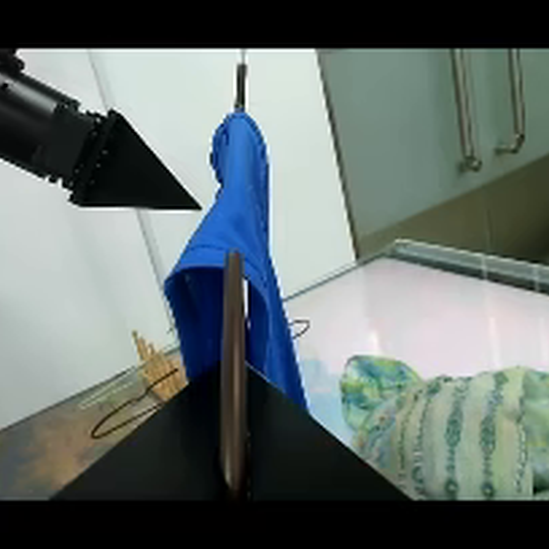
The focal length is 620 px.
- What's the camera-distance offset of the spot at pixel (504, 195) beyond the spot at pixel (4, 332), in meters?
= 1.106
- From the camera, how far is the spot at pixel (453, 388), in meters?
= 0.723
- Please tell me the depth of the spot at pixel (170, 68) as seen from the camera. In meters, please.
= 1.078
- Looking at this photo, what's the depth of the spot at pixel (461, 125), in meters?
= 1.918
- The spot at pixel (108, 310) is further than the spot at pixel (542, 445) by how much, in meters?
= 0.456
